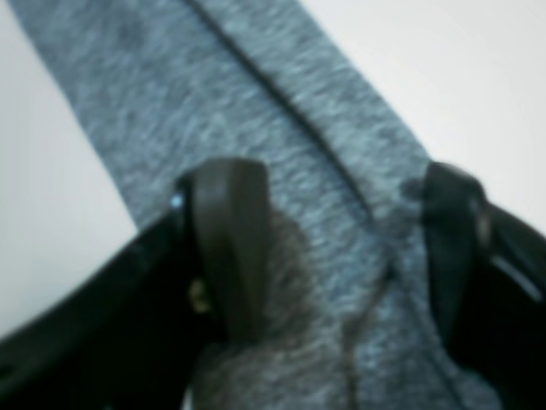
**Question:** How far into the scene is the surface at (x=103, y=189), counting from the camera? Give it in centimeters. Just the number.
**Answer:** 13.4

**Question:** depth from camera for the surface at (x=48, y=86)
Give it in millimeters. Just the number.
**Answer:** 157

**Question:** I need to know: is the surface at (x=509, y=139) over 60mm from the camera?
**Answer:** Yes.

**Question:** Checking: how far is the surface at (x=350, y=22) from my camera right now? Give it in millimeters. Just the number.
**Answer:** 137

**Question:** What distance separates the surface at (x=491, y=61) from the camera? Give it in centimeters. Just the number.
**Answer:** 12.0

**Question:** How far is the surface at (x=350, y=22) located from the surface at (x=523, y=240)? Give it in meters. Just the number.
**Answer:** 0.094

